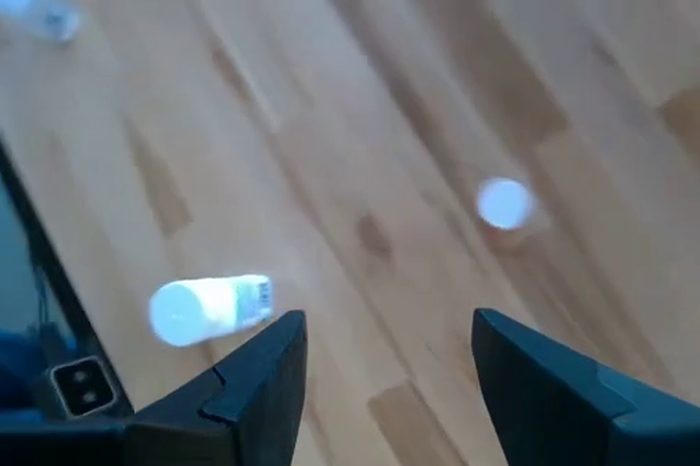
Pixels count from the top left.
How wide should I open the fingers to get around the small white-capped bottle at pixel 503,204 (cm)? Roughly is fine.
4
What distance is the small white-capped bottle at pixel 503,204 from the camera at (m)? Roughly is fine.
0.30
